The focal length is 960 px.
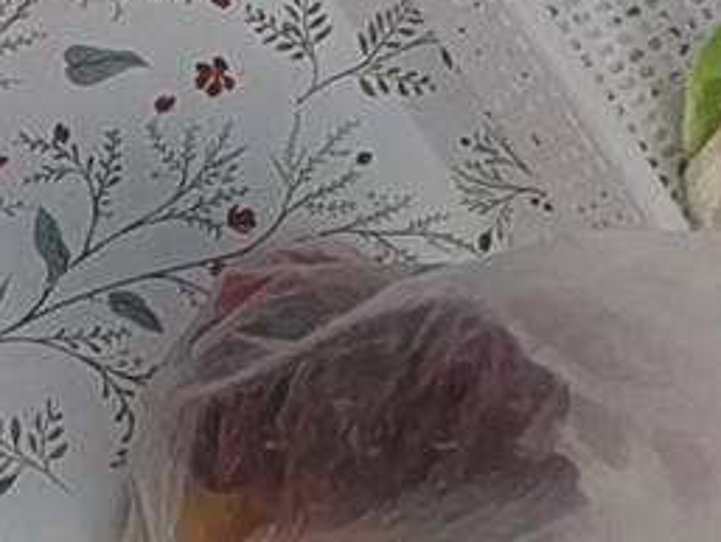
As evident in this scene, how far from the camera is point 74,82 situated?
356 mm

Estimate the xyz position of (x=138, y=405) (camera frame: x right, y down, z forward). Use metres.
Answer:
(-0.080, 0.047, 0.334)

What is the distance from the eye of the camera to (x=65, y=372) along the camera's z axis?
12.96 inches

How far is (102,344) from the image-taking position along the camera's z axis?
336mm

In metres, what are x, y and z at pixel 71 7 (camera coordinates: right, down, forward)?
(-0.114, -0.108, 0.363)

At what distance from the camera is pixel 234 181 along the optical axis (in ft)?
1.209

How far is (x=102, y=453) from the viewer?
0.327m

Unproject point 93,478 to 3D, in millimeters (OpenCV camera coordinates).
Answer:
(-95, 72, 323)

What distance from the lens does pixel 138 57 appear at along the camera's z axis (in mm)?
368

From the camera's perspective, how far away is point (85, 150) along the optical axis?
1.152 feet

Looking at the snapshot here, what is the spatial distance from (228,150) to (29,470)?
0.469ft

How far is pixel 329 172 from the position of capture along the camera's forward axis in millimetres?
383

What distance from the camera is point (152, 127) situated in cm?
36.2
